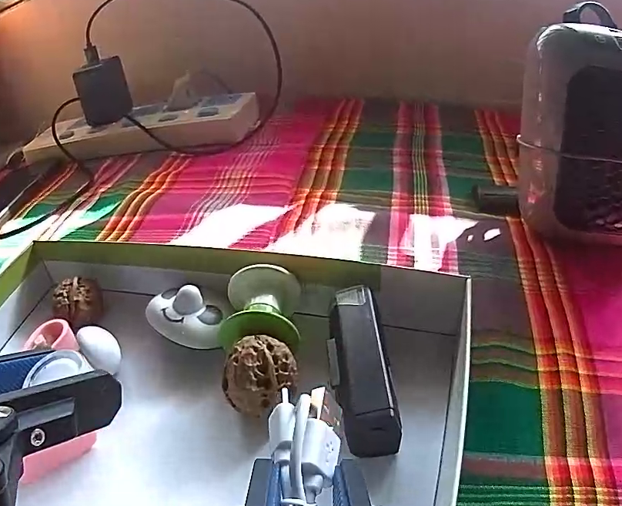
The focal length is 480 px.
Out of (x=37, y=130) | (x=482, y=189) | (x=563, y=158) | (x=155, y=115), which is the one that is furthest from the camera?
(x=37, y=130)

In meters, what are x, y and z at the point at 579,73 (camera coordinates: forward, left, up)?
(0.204, -0.135, 0.100)

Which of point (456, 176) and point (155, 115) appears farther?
point (155, 115)

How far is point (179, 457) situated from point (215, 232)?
0.16 m

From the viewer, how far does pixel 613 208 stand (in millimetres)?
236

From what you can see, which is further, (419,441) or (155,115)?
(155,115)

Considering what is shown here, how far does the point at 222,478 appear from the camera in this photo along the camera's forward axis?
15.9cm

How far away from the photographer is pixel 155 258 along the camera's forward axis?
22.8 cm

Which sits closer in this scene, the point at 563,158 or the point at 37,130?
the point at 563,158

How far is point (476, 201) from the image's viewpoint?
30.9 cm

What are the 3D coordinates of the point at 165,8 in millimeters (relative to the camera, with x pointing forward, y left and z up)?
(466, 156, 282)

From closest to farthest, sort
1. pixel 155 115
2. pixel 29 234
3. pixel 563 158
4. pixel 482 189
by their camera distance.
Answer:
pixel 563 158 → pixel 482 189 → pixel 29 234 → pixel 155 115

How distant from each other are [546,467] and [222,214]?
9.46 inches

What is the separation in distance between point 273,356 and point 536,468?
0.363 ft

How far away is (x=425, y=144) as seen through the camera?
15.31 inches

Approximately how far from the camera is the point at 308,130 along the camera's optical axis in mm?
427

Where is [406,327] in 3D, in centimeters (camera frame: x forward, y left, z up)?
(21.2, -4.4, -3.3)

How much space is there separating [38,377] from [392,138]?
13.34 inches

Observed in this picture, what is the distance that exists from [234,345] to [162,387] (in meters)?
0.05

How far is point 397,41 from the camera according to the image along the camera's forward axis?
449 mm

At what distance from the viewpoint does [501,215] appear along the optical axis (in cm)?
29.5

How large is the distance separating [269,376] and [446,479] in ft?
0.24

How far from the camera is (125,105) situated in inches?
18.03
